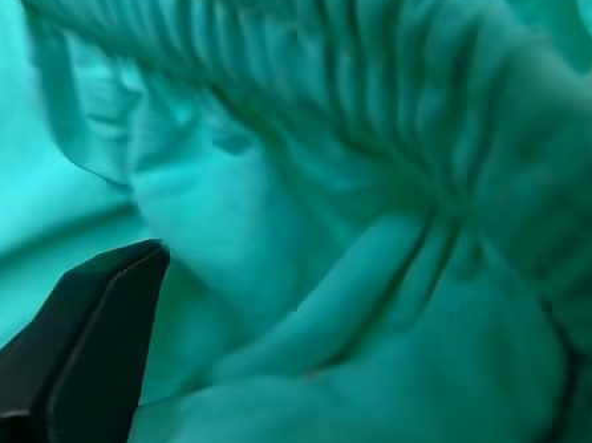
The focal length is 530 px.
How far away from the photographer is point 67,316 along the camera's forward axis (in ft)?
0.24

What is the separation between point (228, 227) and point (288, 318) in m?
0.02

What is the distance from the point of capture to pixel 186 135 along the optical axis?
8.9cm

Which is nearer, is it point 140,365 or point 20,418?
point 20,418

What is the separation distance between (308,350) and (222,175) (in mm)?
33

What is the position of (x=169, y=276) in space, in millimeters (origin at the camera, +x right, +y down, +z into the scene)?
(-22, 10, 93)

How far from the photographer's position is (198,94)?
8.6 centimetres

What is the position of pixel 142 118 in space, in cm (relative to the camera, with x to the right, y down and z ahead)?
(-2.7, -1.8, 9.0)

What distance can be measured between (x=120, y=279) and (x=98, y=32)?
0.04m

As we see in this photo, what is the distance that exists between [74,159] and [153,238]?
29 mm

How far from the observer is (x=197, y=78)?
84 millimetres

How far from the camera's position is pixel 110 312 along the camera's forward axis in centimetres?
7.6

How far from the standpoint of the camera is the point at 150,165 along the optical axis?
9.0 cm

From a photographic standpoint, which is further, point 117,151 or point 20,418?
point 117,151

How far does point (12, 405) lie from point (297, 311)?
0.05 m

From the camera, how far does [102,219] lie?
0.346 feet

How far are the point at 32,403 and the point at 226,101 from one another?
0.05 meters

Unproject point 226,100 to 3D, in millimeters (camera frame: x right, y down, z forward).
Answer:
(-11, -20, 86)

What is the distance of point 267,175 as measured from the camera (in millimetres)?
88

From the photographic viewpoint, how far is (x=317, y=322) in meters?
0.09
